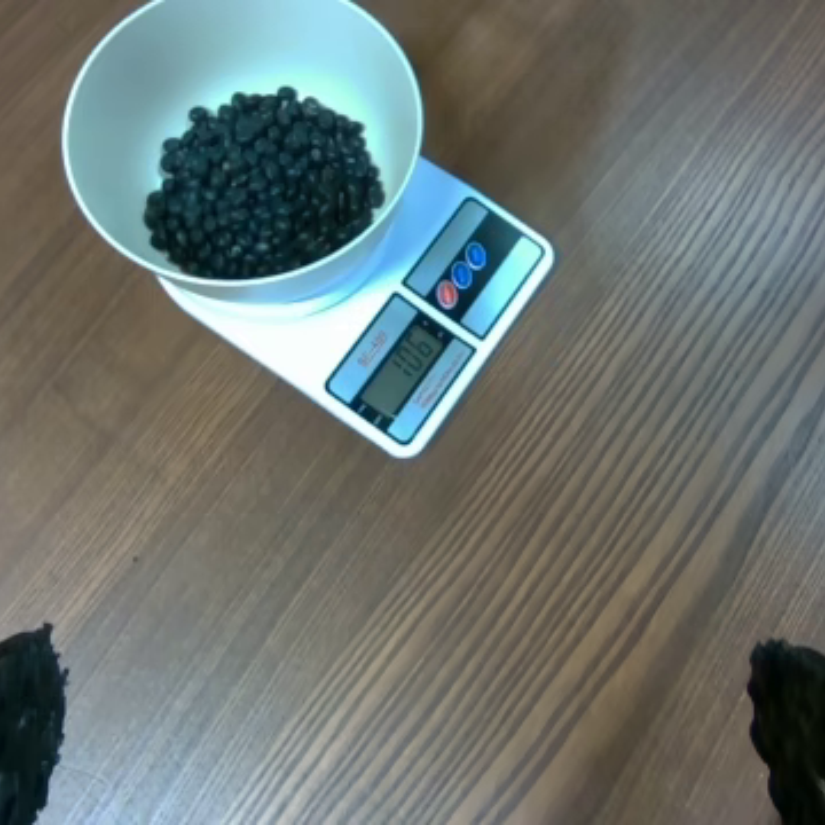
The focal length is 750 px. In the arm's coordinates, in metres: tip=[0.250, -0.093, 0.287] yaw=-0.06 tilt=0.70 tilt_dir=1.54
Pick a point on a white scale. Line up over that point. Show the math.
White scale: pixel (383, 347)
Spot straight below the gripper: (431, 622)
Error right in the picture ≈ -0.027 m
Error up in the picture ≈ 0.144 m
Picture right, in the arm's axes = (cos(yaw), sin(yaw)) = (cos(-0.06), sin(-0.06)) = (0.998, -0.060)
Picture up, in the arm's axes = (-sin(yaw), cos(yaw)) = (0.060, 0.998)
Move = error right · picture right + error up · picture up = -0.027 · (0.998, -0.060) + 0.144 · (0.060, 0.998) = (-0.018, 0.145) m
New position = tip + move = (0.250, -0.093) + (-0.018, 0.145) = (0.232, 0.052) m
Length of the move = √((-0.018)² + 0.145²) = 0.146 m
Lined up before moving (within 0.02 m)? 0.146 ≥ 0.02, so no
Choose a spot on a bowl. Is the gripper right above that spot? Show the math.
Bowl: pixel (195, 49)
Spot straight below the gripper: (431, 622)
Error right in the picture ≈ -0.124 m
Error up in the picture ≈ 0.287 m
Picture right, in the arm's axes = (cos(yaw), sin(yaw)) = (cos(-0.06), sin(-0.06)) = (0.998, -0.060)
Picture up, in the arm's axes = (-sin(yaw), cos(yaw)) = (0.060, 0.998)
Move = error right · picture right + error up · picture up = -0.124 · (0.998, -0.060) + 0.287 · (0.060, 0.998) = (-0.107, 0.294) m
New position = tip + move = (0.250, -0.093) + (-0.107, 0.294) = (0.143, 0.201) m
Length of the move = √((-0.107)² + 0.294²) = 0.313 m
Lined up (within 0.02 m)? 0.313 ≥ 0.02, so no
